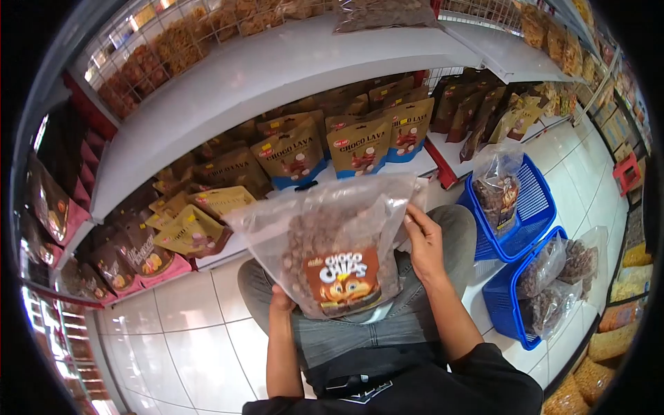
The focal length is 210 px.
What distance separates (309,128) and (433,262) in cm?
40.3

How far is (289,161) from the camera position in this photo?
21.60 inches

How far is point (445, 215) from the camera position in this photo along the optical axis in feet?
1.496

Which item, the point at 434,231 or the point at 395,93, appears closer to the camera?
the point at 434,231

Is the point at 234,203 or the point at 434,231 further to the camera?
the point at 234,203

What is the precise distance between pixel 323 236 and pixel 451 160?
0.594m

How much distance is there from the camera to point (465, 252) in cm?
43.2

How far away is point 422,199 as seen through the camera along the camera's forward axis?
1.208 feet

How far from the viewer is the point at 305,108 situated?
1.705ft

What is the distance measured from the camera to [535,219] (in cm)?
57.8

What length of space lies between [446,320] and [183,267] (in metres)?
0.795

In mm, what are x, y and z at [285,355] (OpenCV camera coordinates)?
(-109, 328, 375)

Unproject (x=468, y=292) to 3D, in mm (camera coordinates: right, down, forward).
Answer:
(486, 315, 620)

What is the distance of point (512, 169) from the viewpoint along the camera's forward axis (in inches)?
21.48

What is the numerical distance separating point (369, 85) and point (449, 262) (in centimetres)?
56.2

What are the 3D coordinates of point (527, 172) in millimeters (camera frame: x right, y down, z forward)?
(763, -136, 576)

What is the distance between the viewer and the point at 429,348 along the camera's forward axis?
0.388 metres

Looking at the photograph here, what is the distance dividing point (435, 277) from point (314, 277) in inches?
8.52

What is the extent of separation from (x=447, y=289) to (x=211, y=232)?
60.4 cm

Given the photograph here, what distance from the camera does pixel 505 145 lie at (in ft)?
1.664
